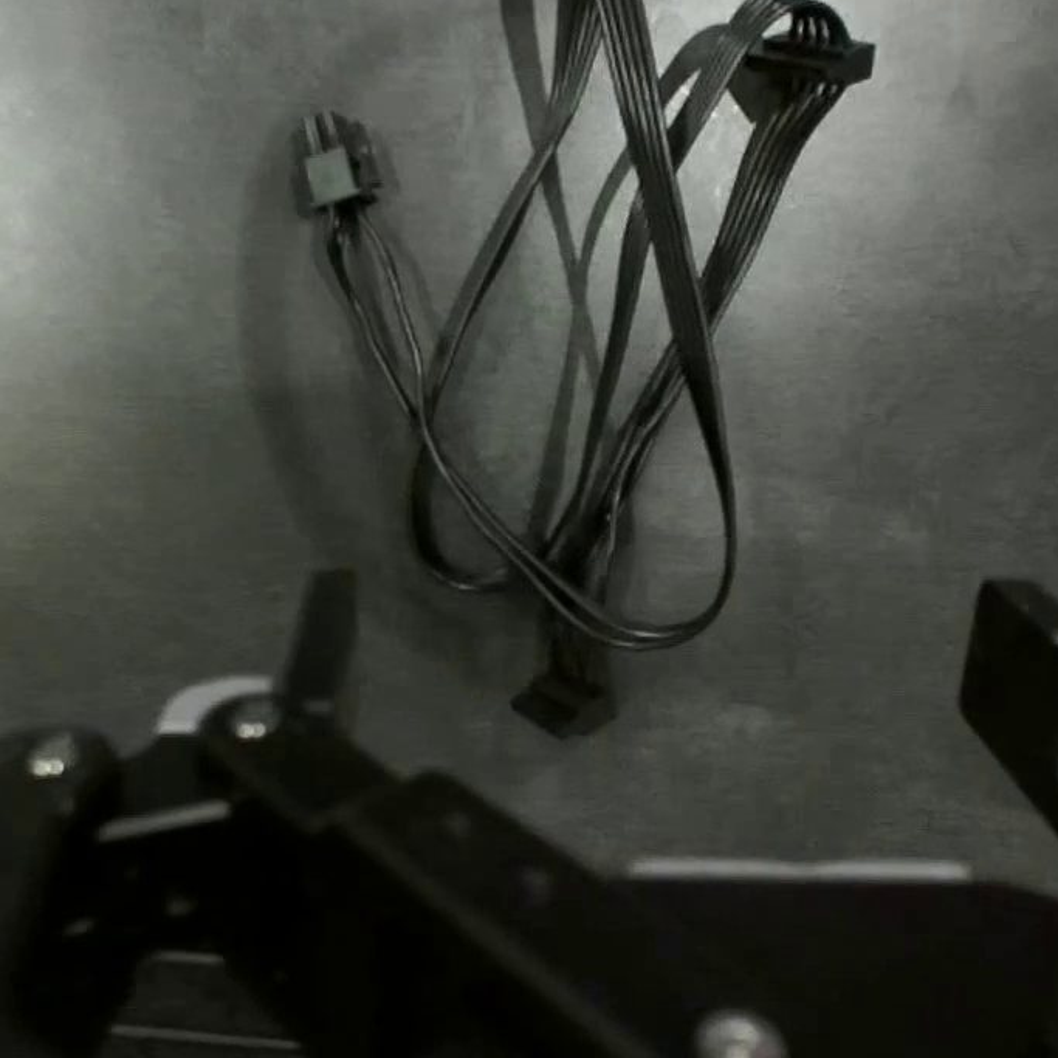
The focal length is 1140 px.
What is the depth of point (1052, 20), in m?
0.271
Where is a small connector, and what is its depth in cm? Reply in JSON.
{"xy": [338, 177], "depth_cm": 26.1}
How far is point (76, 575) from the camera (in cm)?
28.3
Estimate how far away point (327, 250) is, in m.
0.272
